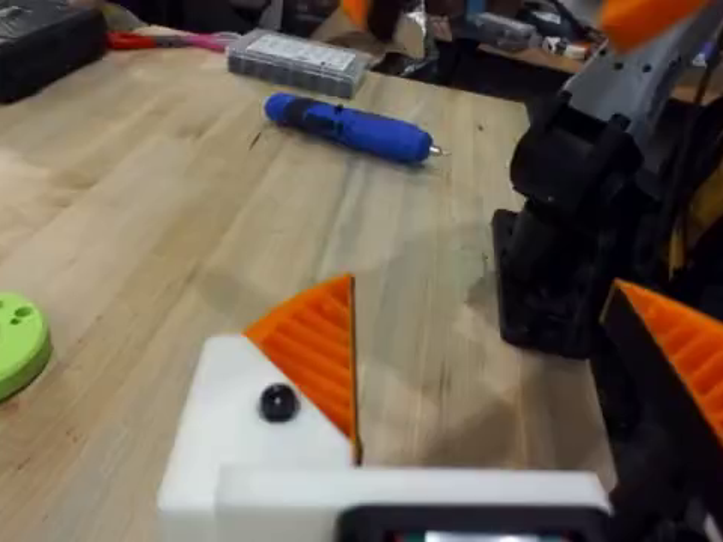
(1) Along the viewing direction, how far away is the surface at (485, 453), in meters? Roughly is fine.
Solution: 0.34 m
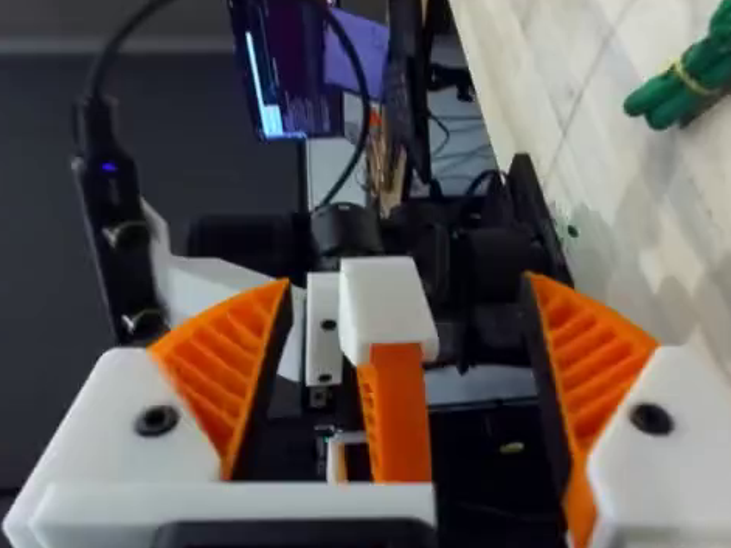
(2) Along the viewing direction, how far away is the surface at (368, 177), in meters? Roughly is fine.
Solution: 2.58 m
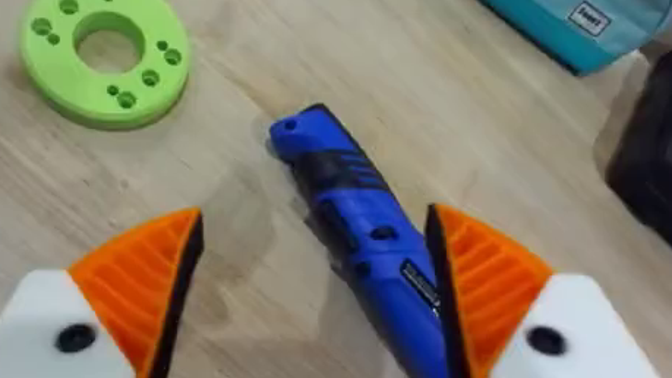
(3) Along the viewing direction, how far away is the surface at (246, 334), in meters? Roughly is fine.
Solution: 0.30 m
